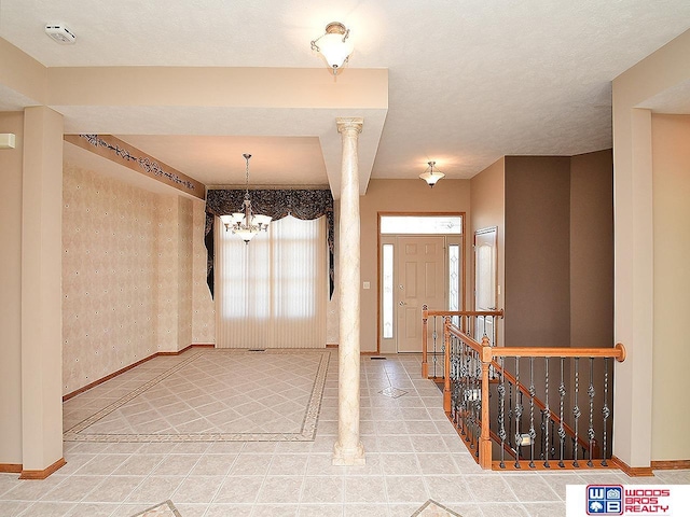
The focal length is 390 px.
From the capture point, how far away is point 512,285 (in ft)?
17.8

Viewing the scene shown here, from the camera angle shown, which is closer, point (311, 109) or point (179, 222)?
point (311, 109)

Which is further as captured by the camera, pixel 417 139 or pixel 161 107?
pixel 417 139

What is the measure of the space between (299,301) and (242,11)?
5565 mm

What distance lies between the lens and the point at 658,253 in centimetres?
303

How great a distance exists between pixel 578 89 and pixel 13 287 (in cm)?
482

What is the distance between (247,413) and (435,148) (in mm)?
3881

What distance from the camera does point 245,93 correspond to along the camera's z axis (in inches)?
116

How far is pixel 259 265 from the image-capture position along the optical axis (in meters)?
7.38

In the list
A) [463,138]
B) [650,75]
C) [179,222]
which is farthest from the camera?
[179,222]

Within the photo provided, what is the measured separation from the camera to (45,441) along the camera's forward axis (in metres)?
2.96

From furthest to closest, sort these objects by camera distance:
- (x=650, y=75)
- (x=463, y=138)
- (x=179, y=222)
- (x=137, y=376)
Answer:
(x=179, y=222) → (x=137, y=376) → (x=463, y=138) → (x=650, y=75)

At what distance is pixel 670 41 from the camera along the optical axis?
260 centimetres

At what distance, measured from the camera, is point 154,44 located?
265 centimetres

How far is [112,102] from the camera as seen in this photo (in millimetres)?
2936

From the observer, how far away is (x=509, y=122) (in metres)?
4.10

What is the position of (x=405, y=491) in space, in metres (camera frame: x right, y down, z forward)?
(0.43, 1.64, 2.75)

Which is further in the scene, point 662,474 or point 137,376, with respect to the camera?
point 137,376

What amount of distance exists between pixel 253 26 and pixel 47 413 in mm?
3184

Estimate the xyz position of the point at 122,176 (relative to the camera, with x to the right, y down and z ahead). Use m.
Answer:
(-2.97, -1.10, 5.20)

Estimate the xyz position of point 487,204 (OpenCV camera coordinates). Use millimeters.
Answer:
(2212, -843, 6035)

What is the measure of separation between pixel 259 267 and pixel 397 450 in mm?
4785

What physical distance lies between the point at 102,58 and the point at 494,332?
5.45 metres
